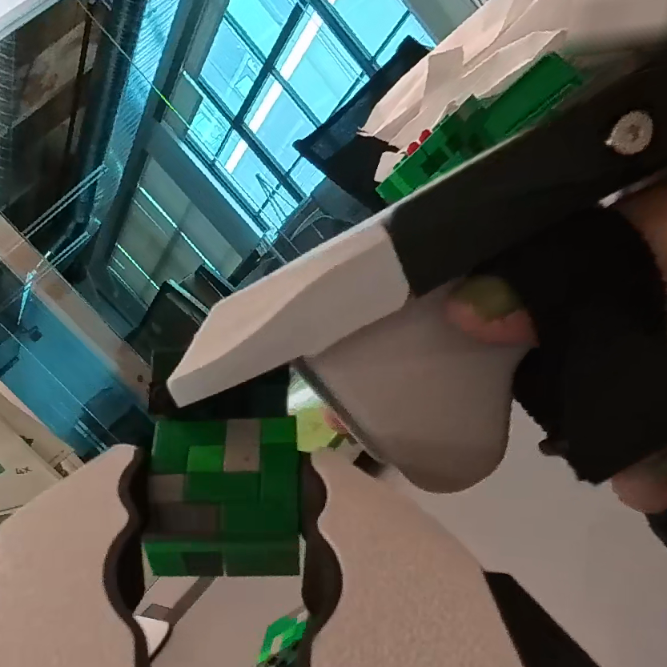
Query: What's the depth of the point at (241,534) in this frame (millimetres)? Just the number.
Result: 119
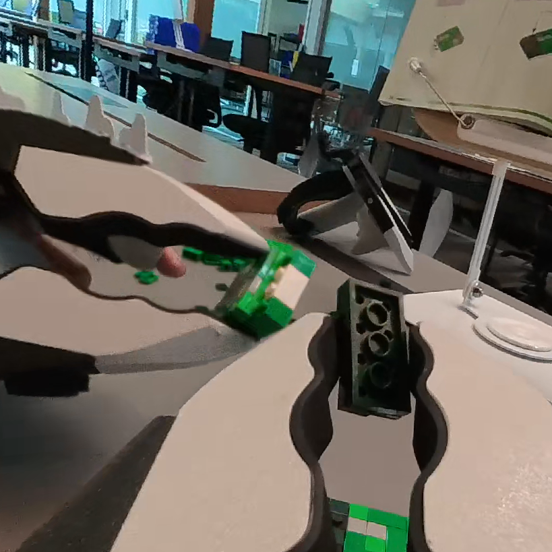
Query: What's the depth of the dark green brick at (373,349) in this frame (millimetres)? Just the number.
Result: 121
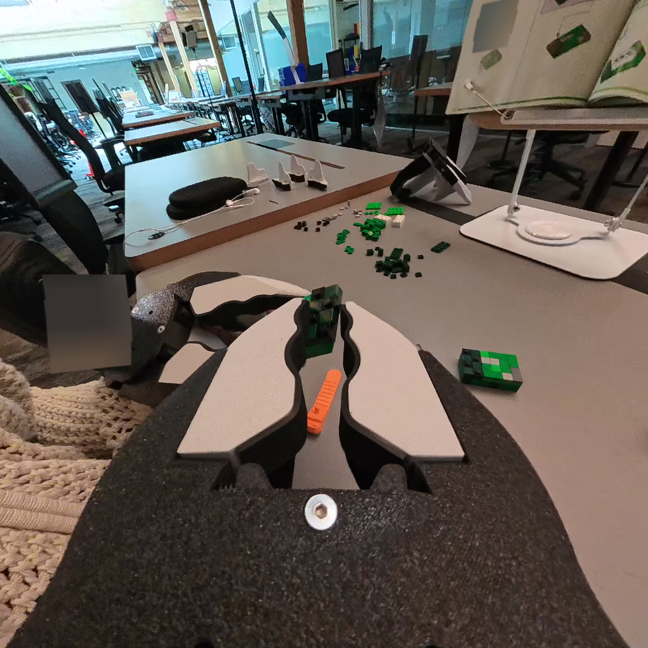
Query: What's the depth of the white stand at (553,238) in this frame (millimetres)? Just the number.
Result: 417
